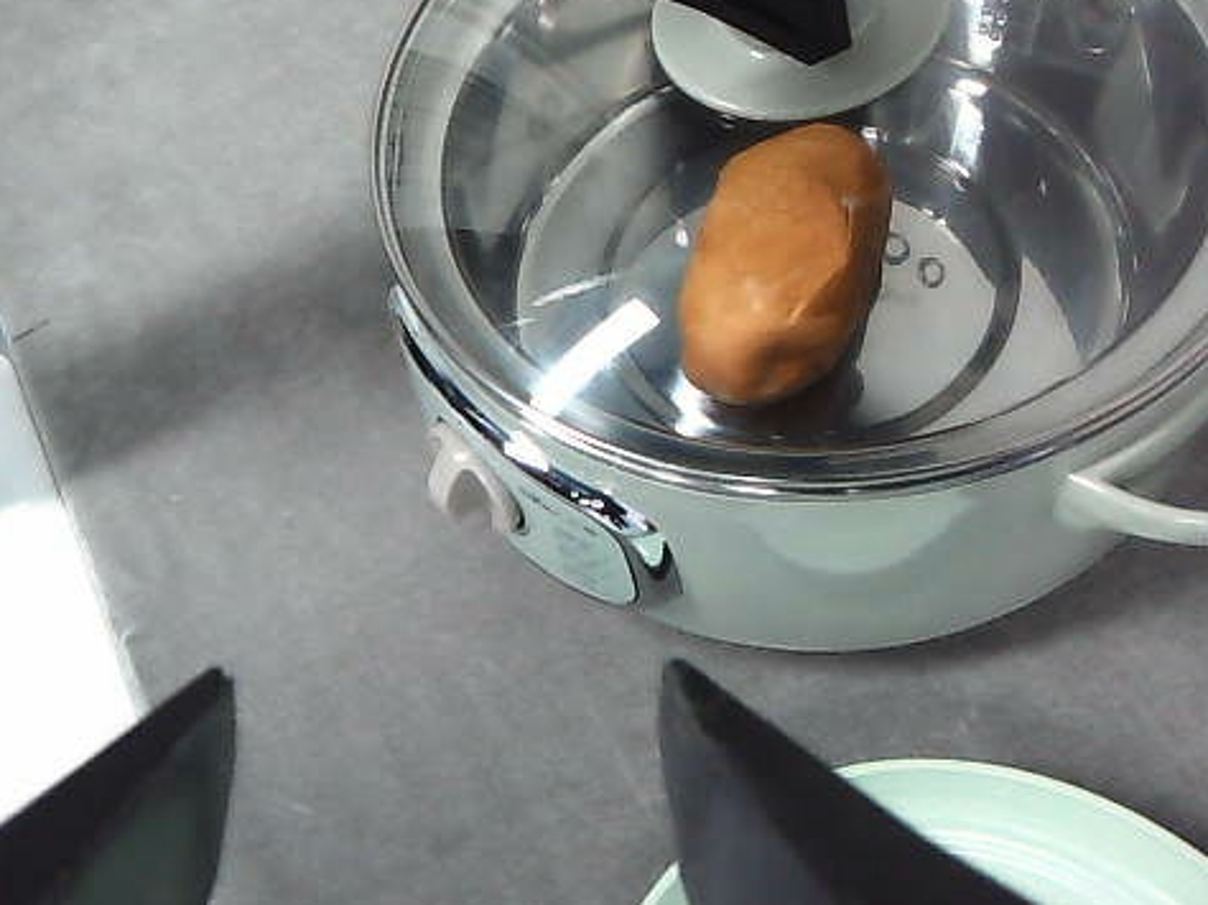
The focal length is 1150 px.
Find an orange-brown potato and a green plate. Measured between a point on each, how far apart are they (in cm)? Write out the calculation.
Orange-brown potato: pixel (781, 284), depth ≈ 32.9 cm
Green plate: pixel (1051, 839), depth ≈ 32.6 cm
Gap in the image plane ≈ 17.4 cm
Depth gap = 32.9 - 32.6 = 0.3 cm
Total distance = √(gap in the image plane² + depth gap²) = √(17.4² + 0.3²) = 17.4 cm
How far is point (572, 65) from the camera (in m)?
0.408
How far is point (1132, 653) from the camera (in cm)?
35.5
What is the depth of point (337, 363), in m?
0.478
